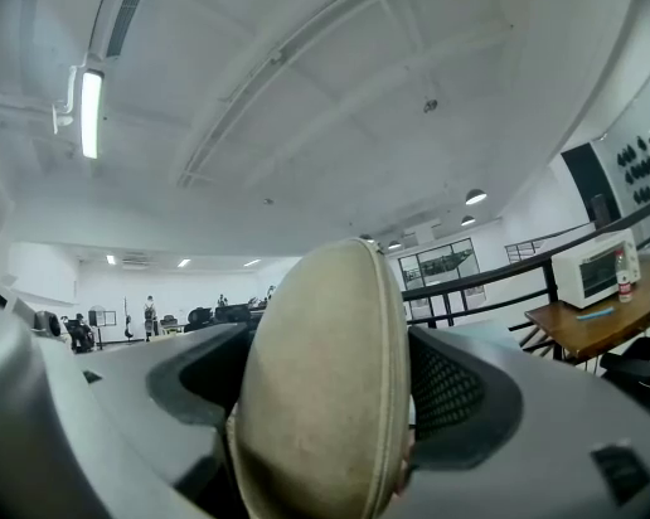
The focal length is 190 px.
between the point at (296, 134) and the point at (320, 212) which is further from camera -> point at (320, 212)
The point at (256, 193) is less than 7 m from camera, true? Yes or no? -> yes
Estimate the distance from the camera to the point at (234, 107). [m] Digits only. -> 1.75
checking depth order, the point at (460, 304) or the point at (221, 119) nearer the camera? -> point at (221, 119)
